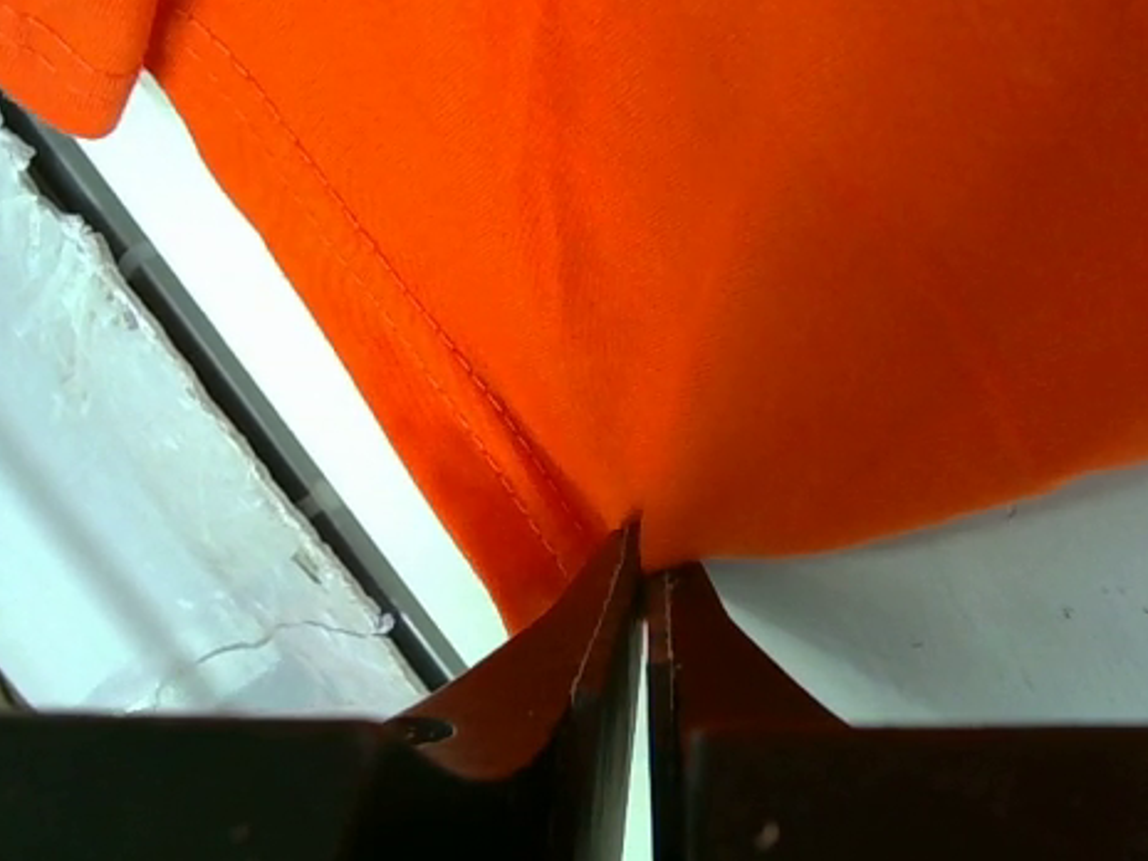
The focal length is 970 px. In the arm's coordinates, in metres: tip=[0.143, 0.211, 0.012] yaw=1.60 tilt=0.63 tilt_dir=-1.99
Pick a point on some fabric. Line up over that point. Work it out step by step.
Fabric: pixel (775, 194)
Spot straight below the gripper: (658, 544)
Gap right in the image: about 0.020 m
Gap up in the image: about 0.062 m
Image right, in the arm's axes = (cos(yaw), sin(yaw)) = (cos(1.60), sin(1.60)) = (-0.029, 1.000)
Image up, in the arm's axes = (-sin(yaw), cos(yaw)) = (-1.000, -0.029)
Move = gap right * image right + gap up * image up = 0.020 * (-0.029, 1.000) + 0.062 * (-1.000, -0.029) = (-0.063, 0.018) m
New position = tip + move = (0.143, 0.211) + (-0.063, 0.018) = (0.080, 0.229) m
Length of the move = sqrt((-0.063)^2 + 0.018^2) = 0.066 m
Already lined up (within 0.02 m)? 0.066 >= 0.02, so no
